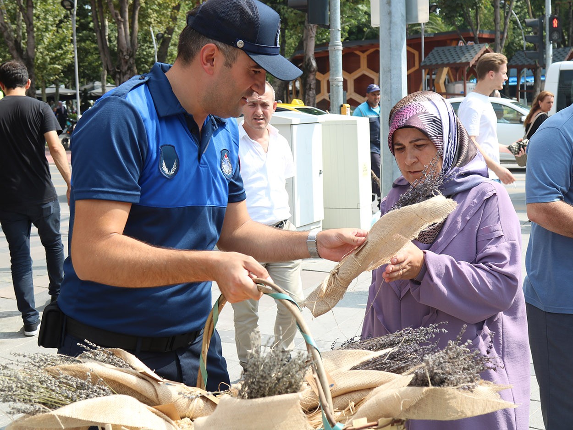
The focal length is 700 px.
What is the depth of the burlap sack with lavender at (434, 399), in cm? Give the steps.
Edge pixels: (360, 406), (516, 406)
True span ≈ 34.1 cm
Span in the image = 516 - 360 = 156 px
Distance from the camera = focal length * true span / span in the image = 700 * 34.1 / 156 = 153.0 cm
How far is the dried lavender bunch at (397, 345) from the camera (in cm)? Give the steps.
Edge pixels: (338, 348), (445, 331)
True span ≈ 28.0 cm
Span in the image = sqrt((445 - 338)^2 + (348 - 331)^2) = 108 px
Distance from the camera = focal length * true span / span in the image = 700 * 28.0 / 108 = 181.5 cm
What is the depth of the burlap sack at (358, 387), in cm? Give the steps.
Edge pixels: (304, 387), (394, 379)
True span ≈ 21.4 cm
Span in the image = sqrt((394 - 304)^2 + (387 - 379)^2) = 90 px
Distance from the camera = focal length * true span / span in the image = 700 * 21.4 / 90 = 166.4 cm
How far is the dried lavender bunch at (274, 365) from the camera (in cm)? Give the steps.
Edge pixels: (256, 332), (240, 397)
True span ≈ 14.2 cm
Span in the image = sqrt((256 - 240)^2 + (397 - 332)^2) = 67 px
Distance from the camera = focal length * true span / span in the image = 700 * 14.2 / 67 = 148.4 cm
